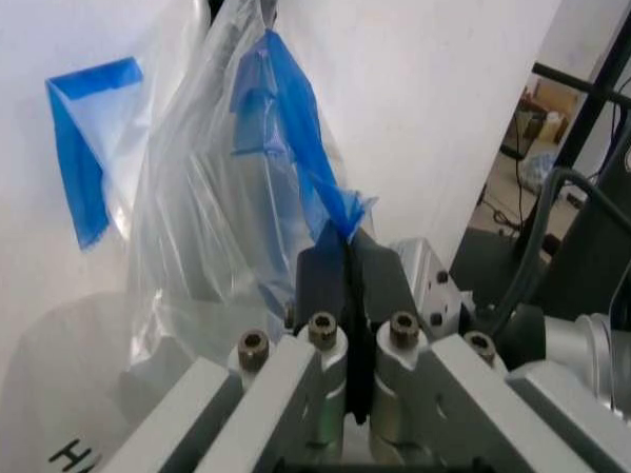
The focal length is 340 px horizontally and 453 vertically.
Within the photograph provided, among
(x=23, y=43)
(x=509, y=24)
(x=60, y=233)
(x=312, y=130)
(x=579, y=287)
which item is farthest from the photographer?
(x=579, y=287)

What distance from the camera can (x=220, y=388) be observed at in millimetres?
72

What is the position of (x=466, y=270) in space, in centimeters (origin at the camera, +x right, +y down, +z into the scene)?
(50.4, 8.4, 114.4)

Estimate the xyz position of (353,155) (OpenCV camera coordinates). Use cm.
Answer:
(4.8, -7.7, 43.4)

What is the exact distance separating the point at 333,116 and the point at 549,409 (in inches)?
13.88

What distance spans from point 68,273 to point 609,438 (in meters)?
0.38

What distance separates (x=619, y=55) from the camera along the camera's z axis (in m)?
1.06

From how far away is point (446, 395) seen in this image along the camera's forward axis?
0.231 ft

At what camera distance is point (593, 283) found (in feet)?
1.99

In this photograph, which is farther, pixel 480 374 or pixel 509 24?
pixel 509 24

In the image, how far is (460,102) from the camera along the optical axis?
500 mm

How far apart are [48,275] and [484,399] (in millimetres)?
362

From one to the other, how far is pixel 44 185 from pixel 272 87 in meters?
0.23

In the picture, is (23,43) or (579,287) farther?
(579,287)

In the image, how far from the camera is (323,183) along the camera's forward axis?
0.13 metres

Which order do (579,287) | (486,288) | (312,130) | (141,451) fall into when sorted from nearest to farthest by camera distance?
(141,451) < (312,130) < (579,287) < (486,288)

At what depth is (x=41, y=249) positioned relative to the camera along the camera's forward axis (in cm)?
29.1

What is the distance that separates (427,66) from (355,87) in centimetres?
11.1

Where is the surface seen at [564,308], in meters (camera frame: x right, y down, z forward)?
(0.470, 0.101, 0.646)

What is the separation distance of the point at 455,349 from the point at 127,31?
0.950ft

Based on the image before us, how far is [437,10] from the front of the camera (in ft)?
1.34

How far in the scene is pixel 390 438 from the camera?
0.293 feet

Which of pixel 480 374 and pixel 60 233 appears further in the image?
pixel 60 233
